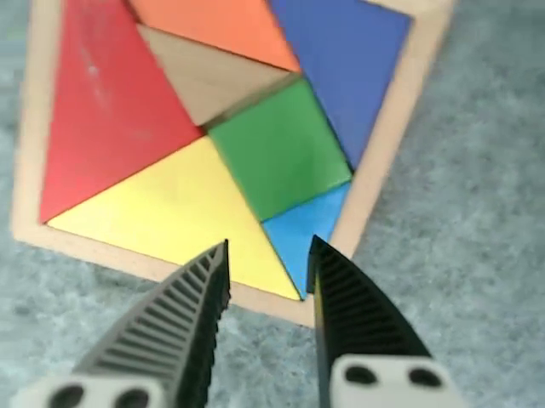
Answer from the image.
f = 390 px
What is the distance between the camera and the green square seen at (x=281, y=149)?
about 12.3 centimeters
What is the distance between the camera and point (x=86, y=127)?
about 12.7 centimeters
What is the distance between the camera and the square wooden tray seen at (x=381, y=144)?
about 12.0 centimeters
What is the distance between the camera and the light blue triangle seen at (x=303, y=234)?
about 13.5 centimeters
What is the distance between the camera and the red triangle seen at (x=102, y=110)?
about 12.5 centimeters
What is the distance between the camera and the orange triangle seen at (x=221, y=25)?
about 11.3 centimeters
